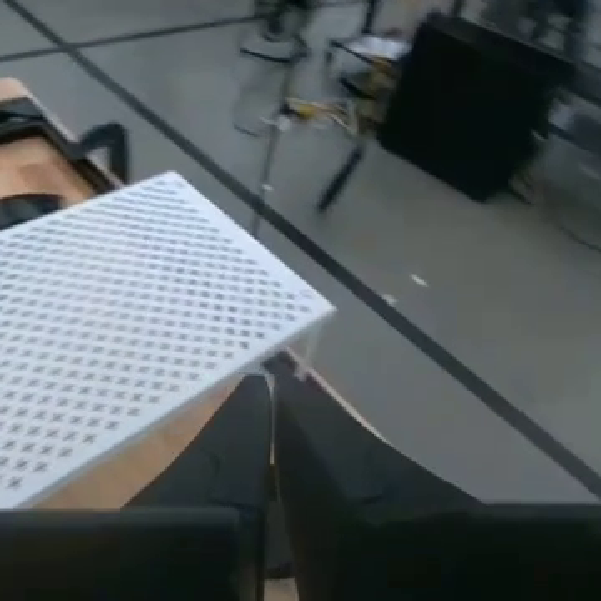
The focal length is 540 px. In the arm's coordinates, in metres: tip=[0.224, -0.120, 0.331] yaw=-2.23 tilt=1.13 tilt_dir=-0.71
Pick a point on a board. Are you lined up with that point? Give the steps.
Board: at (62, 341)
Going straight down, the gripper lands: below the image
Offset right in the image ~ -0.097 m
Offset up in the image ~ 0.176 m
Image right, in the arm's axes = (cos(yaw), sin(yaw)) = (cos(-2.23), sin(-2.23)) = (-0.612, -0.790)
Image up, in the arm's axes = (-sin(yaw), cos(yaw)) = (0.790, -0.612)
Move = offset right * image right + offset up * image up = -0.097 * (-0.612, -0.790) + 0.176 * (0.790, -0.612) = (0.198, -0.031) m
Goal = tip + move = (0.224, -0.120) + (0.198, -0.031) = (0.422, -0.151) m
Distance to move = sqrt(0.198**2 + (-0.031)**2) = 0.200 m
Lined up (within 0.02 m)? 0.200 >= 0.02, so no
